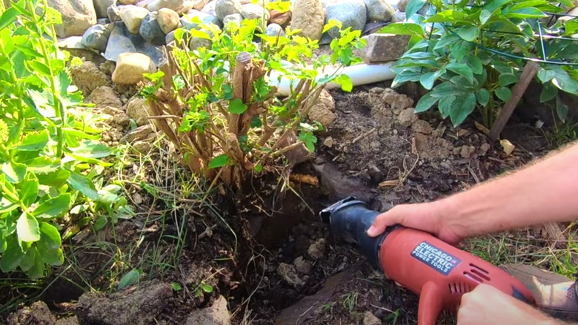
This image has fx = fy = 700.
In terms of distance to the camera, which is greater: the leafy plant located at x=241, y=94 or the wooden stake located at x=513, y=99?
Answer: wooden stake
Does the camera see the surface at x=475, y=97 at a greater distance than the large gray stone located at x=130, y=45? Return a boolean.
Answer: false
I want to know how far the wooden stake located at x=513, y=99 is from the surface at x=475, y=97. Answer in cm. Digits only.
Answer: 11
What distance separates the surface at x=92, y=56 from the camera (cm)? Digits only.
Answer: 217
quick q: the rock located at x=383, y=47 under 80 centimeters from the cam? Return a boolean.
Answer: false
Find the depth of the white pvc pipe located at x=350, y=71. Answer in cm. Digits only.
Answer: 199
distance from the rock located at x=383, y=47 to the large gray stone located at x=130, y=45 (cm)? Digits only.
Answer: 79
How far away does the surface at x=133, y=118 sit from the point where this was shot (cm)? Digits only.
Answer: 194
